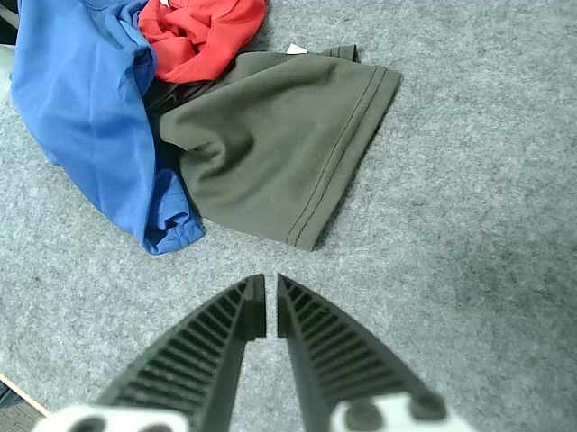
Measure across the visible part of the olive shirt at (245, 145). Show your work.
Actual span ≈ 13.5 cm
Edges: (208, 219), (292, 54)
Span in the image = sqrt((292 - 208)^2 + (219 - 54)^2) = 185 px
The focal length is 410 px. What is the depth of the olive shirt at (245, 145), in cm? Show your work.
Depth = focal length * actual span / span in the image = 410 * 13.5 / 185 = 29.9 cm
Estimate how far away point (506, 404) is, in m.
0.224
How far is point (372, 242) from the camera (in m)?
0.267
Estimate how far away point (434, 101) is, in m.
0.280
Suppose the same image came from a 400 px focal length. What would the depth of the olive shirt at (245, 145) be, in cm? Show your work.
Depth = focal length * actual span / span in the image = 400 * 13.5 / 185 = 29.2 cm
